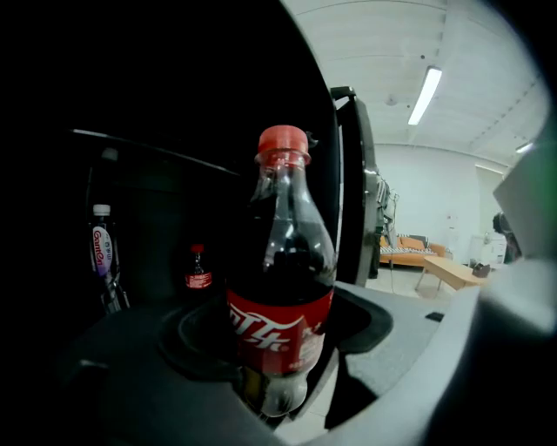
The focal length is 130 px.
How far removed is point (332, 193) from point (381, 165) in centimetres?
340.5

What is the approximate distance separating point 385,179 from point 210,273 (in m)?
3.48

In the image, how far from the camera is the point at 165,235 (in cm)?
23.6

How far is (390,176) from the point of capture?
7.581 ft

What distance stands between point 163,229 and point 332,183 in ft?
1.11

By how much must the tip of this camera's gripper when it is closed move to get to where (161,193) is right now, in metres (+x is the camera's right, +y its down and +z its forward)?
(-0.259, -0.112, 0.117)

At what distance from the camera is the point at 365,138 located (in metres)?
0.17

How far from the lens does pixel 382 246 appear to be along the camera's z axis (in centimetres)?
213.8

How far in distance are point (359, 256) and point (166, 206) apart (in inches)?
14.71

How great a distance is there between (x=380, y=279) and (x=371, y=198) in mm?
2154

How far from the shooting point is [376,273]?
159.3 cm

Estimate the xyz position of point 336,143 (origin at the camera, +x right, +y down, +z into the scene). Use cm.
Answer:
(9.1, -11.9, 17.5)

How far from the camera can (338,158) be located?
176mm

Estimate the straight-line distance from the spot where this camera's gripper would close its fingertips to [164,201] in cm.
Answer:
29.9

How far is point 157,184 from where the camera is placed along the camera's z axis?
0.712ft

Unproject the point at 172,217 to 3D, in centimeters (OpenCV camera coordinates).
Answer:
(-23.3, -0.8, 24.7)

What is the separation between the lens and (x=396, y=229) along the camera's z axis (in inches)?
89.43

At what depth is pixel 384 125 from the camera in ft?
6.37

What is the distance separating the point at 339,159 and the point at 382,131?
3.57 m

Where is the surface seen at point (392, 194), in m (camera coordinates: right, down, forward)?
(1.588, -0.361, 1.460)
